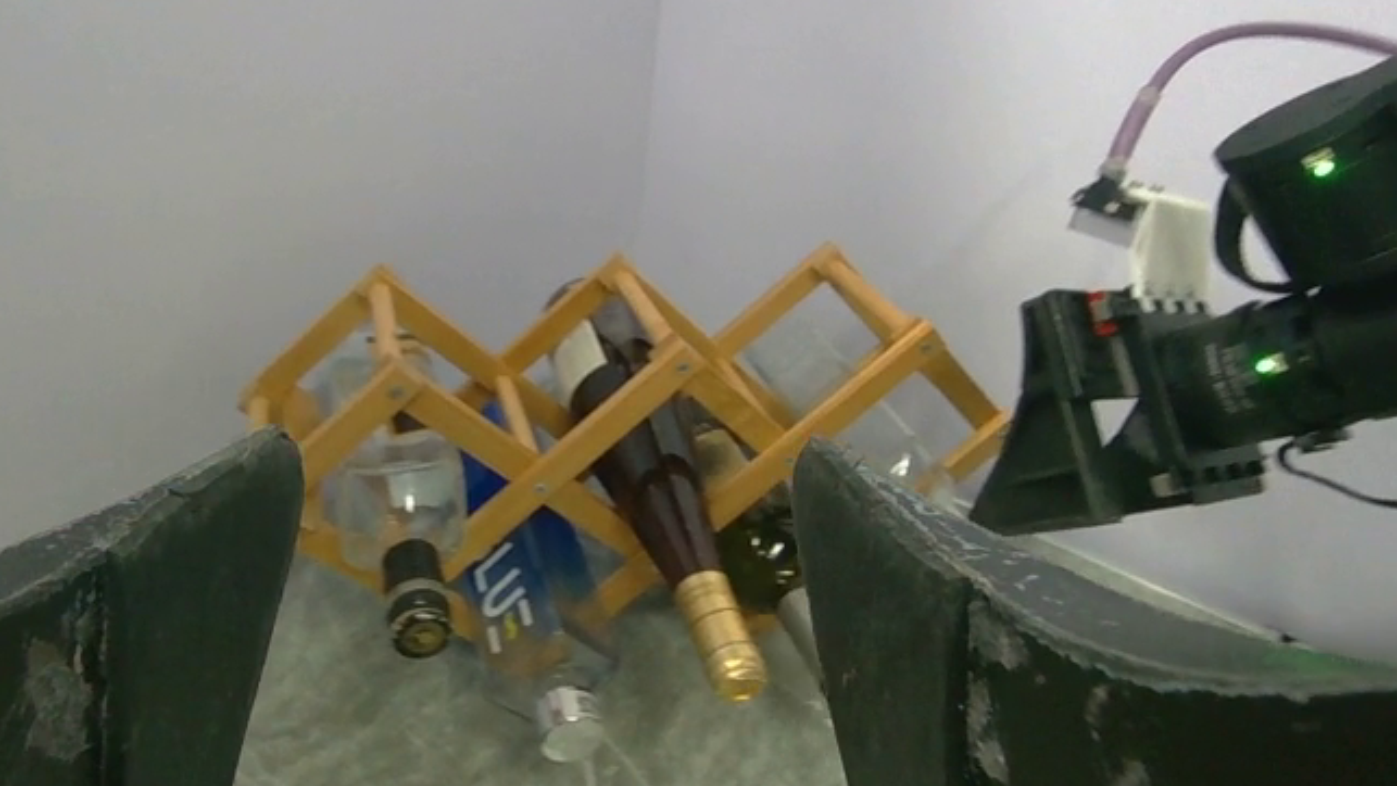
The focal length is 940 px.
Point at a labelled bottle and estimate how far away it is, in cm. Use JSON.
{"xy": [542, 624], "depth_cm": 50.7}
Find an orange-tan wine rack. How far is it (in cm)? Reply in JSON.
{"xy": [696, 370], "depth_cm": 51.7}
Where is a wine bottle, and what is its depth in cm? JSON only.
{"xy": [759, 559], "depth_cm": 57.9}
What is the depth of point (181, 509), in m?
0.105
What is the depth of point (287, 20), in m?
0.574
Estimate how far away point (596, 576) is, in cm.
60.4
